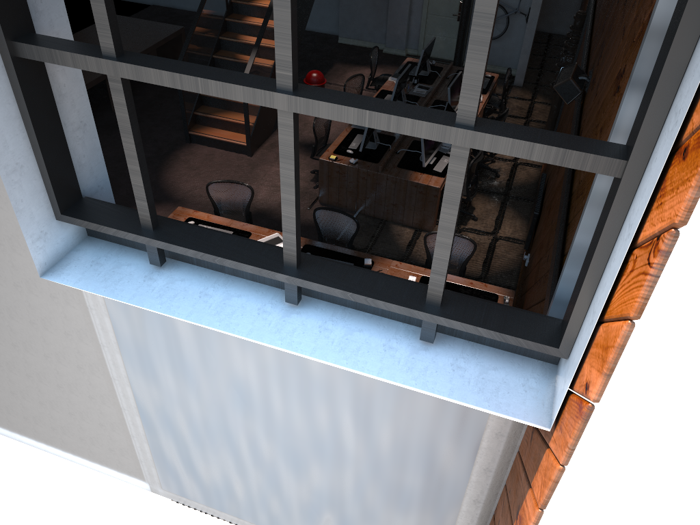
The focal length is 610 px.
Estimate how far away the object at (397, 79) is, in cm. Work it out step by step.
Edge pixels: (386, 81), (408, 75)
Real size ≈ 38.4 cm
Size in the image = √((408 − 386)² + (81 − 75)²) = 23 px
Depth = focal length × real size ÷ size in the image = 610 × 38.4 ÷ 23 = 1018.4 cm
